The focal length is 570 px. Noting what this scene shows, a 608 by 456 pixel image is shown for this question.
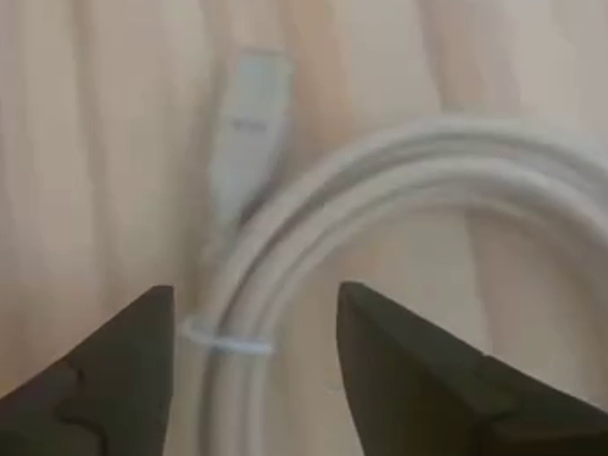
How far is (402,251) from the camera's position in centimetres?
15.4

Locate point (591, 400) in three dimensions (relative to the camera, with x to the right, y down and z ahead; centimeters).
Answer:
(7.2, 4.4, 16.1)

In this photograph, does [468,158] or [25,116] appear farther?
[468,158]

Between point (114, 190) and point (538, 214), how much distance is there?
11.1 centimetres

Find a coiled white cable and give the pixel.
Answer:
(475, 270)

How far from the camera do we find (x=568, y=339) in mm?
161

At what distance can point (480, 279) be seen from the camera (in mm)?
157

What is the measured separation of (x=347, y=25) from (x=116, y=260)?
0.087 metres

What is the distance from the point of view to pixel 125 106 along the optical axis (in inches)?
5.58

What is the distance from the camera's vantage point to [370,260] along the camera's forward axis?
152mm

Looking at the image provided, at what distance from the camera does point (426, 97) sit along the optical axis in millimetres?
157

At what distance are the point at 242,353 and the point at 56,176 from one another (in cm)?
6.4

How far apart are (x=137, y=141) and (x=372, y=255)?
6.7 cm

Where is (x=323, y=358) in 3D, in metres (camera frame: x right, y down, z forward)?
(0.004, 0.033, 0.148)

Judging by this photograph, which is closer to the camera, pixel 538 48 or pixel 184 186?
pixel 184 186

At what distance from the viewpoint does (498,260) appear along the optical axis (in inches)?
6.23

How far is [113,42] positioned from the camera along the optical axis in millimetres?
142
